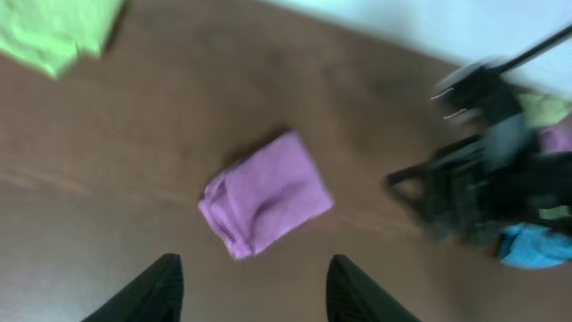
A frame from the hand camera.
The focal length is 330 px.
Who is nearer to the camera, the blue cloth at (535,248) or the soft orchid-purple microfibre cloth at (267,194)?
soft orchid-purple microfibre cloth
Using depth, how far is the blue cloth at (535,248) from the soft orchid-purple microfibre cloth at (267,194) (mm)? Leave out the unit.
480
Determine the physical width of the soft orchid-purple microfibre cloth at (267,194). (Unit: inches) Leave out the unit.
4.2
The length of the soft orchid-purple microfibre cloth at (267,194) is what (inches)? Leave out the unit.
6.3
